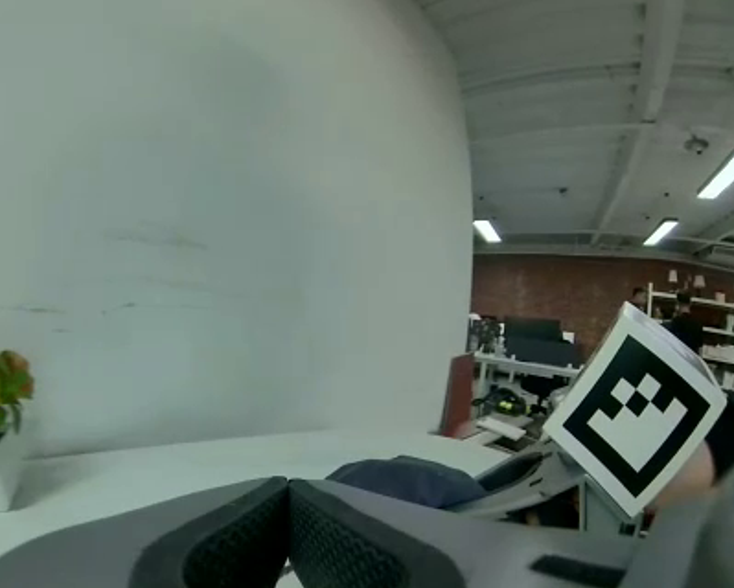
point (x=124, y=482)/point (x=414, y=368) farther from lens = point (x=414, y=368)
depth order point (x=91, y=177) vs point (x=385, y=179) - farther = point (x=385, y=179)
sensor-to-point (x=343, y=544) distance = 60 millimetres
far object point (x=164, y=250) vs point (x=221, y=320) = point (x=221, y=320)
